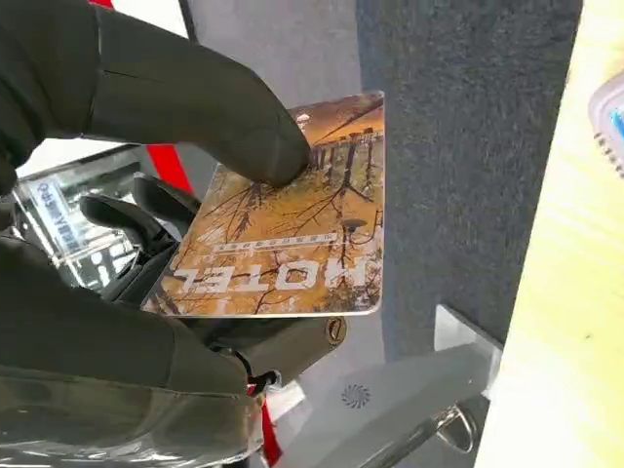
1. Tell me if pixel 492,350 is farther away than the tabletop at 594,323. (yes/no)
yes
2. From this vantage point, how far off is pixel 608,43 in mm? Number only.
178
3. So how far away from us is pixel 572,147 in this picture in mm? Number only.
208
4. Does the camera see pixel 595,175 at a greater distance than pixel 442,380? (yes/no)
no
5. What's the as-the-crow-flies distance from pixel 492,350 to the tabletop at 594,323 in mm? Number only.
1320
